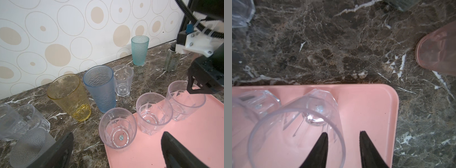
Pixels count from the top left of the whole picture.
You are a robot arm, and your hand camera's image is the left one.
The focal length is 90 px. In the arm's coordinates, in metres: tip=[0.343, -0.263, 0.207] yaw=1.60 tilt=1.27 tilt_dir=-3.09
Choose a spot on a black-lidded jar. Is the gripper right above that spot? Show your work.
Black-lidded jar: at (172, 59)
Where the gripper would land: (122, 167)
Gap right in the picture ≈ 0.224 m
Gap up in the picture ≈ 0.313 m
Picture right, in the arm's axes = (cos(yaw), sin(yaw)) = (cos(1.60), sin(1.60)) = (-0.029, 1.000)
Picture up, in the arm's axes = (-sin(yaw), cos(yaw)) = (-1.000, -0.029)
Move = gap right × picture right + gap up × picture up = 0.224 × (-0.029, 1.000) + 0.313 × (-1.000, -0.029) = (-0.319, 0.215) m
Target = tip + move = (0.343, -0.263) + (-0.319, 0.215) = (0.024, -0.048) m
Length of the move = √((-0.319)² + 0.215²) = 0.385 m
Lined up (within 0.02 m)? 0.385 ≥ 0.02, so no
